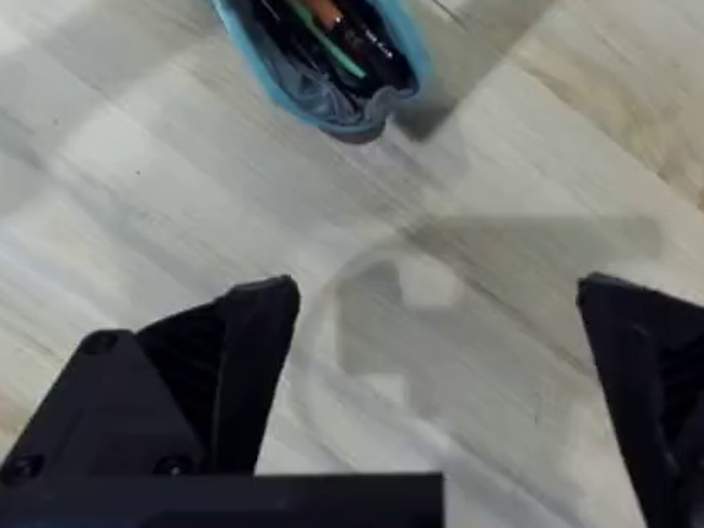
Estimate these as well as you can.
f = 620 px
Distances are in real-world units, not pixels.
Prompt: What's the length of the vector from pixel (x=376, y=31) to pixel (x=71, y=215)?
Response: 9.2 inches

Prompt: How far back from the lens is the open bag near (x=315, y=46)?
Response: 14.7 inches

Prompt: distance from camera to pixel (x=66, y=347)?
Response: 17.3 inches

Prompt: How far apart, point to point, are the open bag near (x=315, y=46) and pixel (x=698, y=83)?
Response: 9.9 inches

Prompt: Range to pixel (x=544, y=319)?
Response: 16.0 inches

